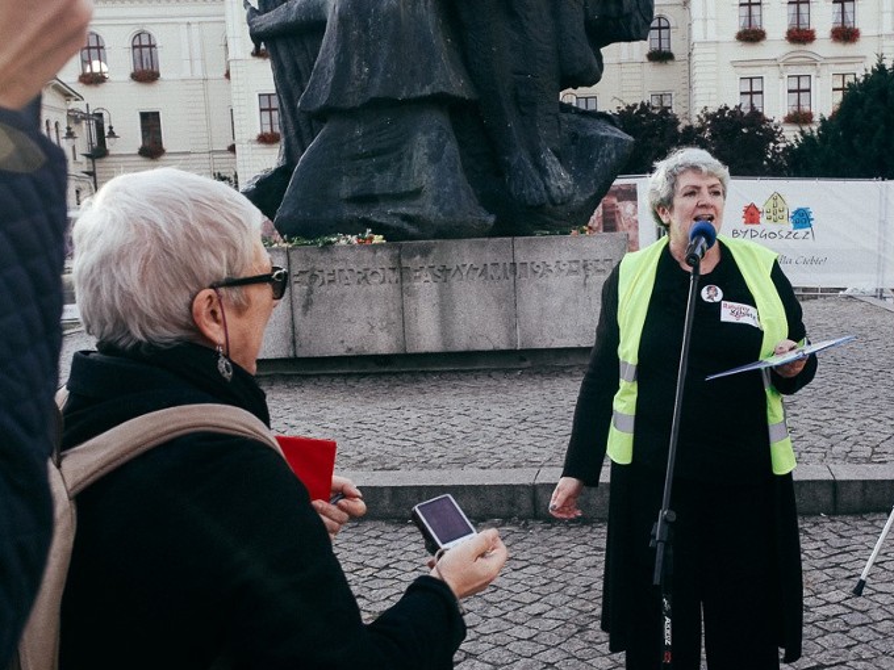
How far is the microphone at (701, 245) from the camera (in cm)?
317.1
